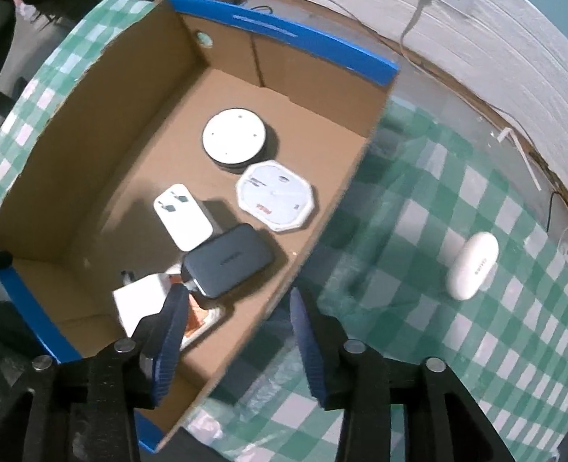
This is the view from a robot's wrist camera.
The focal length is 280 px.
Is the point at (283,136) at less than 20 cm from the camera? Nope.
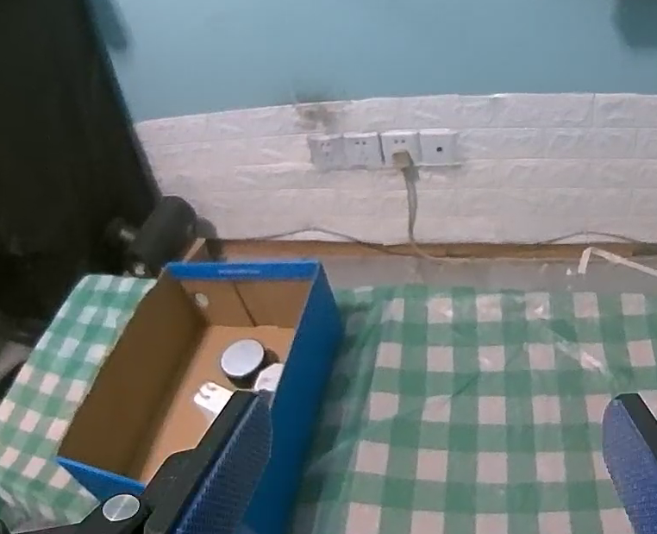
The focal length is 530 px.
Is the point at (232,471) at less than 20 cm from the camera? Yep.
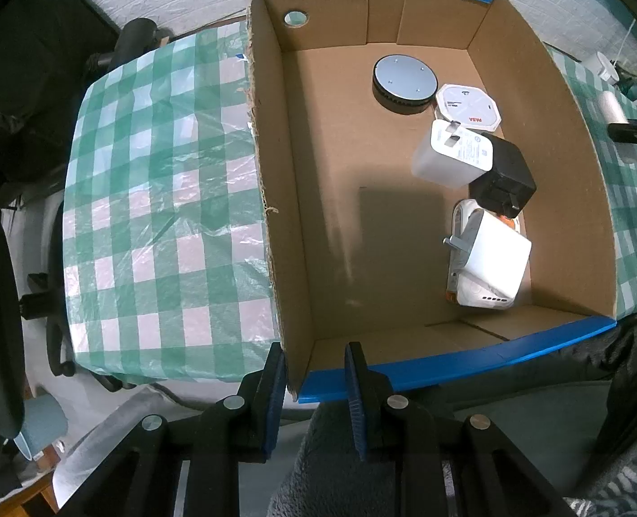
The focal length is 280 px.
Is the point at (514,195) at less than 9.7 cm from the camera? Nope.
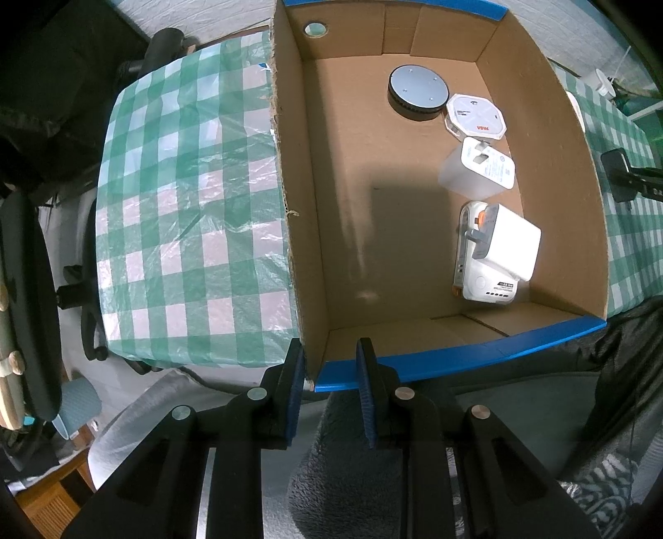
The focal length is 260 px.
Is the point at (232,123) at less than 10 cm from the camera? Nope.
